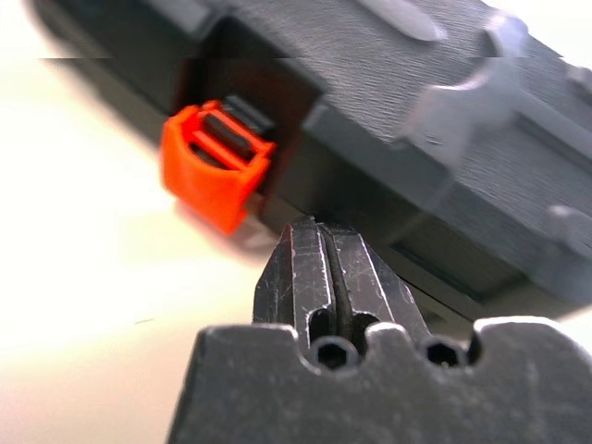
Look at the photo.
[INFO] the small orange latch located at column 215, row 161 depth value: 10.4 centimetres.
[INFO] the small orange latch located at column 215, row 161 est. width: 3.0 centimetres.
